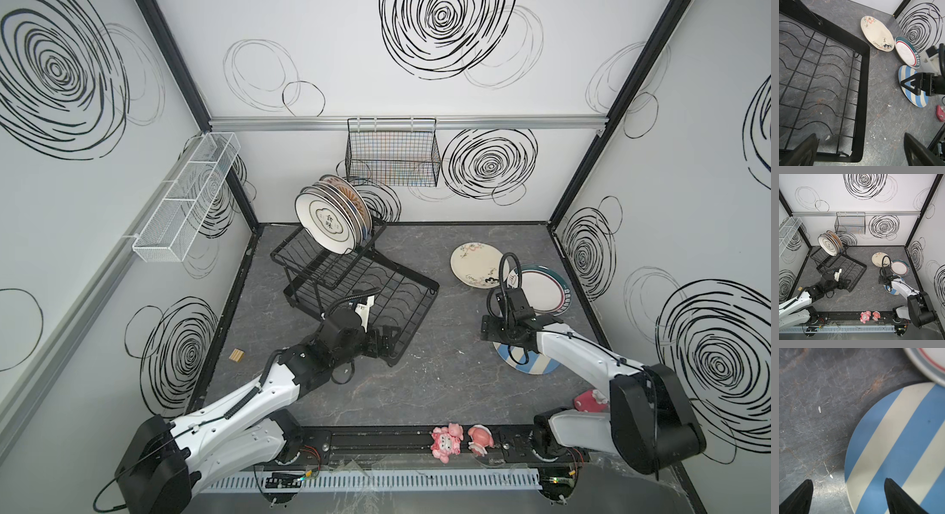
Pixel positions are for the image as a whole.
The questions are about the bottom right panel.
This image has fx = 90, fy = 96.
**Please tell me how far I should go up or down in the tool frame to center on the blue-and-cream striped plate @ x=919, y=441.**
Up 2.4 cm.

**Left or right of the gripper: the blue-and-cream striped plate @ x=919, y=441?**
Right.

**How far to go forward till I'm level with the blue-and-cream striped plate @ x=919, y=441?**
Roughly 3.5 cm.

